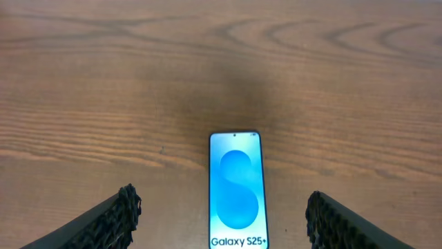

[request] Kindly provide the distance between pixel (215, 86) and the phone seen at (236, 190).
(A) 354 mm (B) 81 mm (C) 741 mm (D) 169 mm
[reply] D
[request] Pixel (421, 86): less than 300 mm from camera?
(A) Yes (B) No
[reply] B
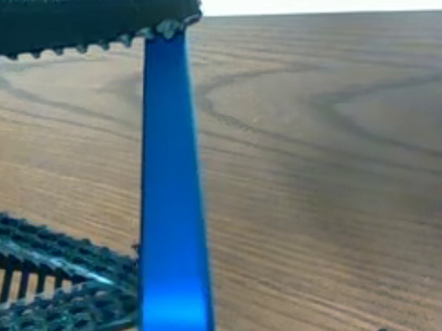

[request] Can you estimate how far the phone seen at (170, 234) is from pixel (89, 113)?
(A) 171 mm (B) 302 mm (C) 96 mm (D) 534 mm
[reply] D
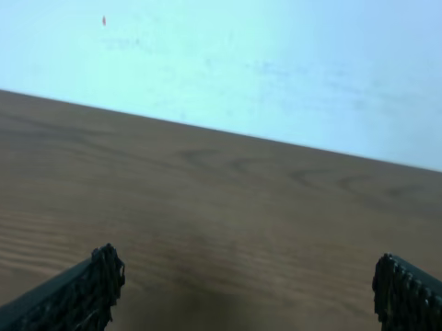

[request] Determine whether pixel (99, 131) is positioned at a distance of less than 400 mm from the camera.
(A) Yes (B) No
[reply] B
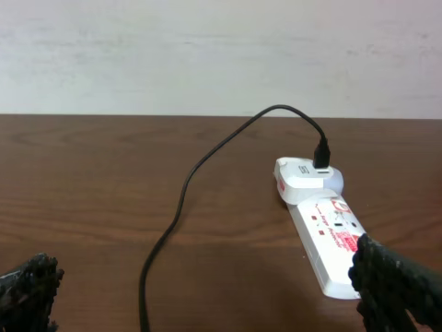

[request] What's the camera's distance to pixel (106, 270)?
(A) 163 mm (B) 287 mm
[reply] B
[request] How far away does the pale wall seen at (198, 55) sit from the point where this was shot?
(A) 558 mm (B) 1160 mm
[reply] A
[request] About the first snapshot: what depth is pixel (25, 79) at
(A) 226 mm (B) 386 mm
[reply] B
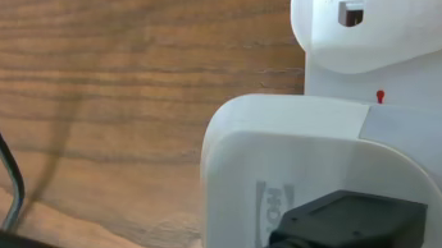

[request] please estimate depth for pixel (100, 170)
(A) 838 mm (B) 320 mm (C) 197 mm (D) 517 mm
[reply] C
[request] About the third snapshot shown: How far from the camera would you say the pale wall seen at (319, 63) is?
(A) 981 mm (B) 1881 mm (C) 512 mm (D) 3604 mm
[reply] C
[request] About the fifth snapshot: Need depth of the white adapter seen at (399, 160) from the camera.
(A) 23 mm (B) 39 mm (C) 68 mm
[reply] C
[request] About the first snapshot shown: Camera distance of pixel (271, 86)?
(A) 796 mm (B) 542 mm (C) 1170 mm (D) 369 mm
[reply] D
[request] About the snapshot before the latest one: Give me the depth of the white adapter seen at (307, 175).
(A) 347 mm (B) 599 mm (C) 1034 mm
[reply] A
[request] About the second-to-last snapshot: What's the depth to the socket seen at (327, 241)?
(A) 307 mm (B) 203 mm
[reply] A
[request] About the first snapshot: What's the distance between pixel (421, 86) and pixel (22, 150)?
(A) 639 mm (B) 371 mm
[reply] A
